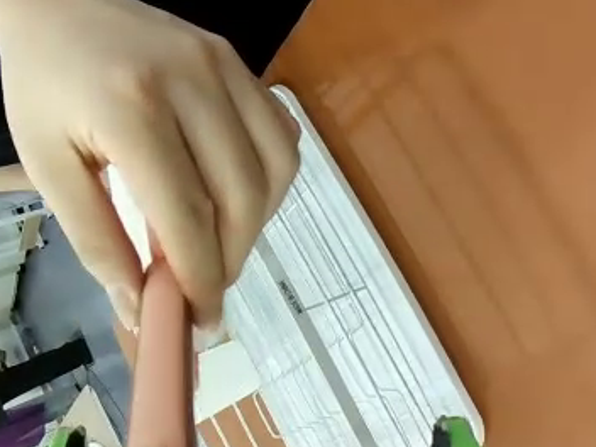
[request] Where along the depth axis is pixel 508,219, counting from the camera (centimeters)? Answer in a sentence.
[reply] Along the camera's viewing axis, pixel 508,219 is 48.1 centimetres out.
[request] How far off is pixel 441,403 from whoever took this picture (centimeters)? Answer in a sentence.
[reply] Seen from the camera, pixel 441,403 lies at a depth of 57.5 centimetres.
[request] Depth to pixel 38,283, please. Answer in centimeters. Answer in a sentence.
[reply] Pixel 38,283 lies at roughly 486.8 centimetres from the camera.
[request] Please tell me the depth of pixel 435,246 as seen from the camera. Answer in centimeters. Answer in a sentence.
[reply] Relative to the camera, pixel 435,246 sits at a depth of 54.6 centimetres.
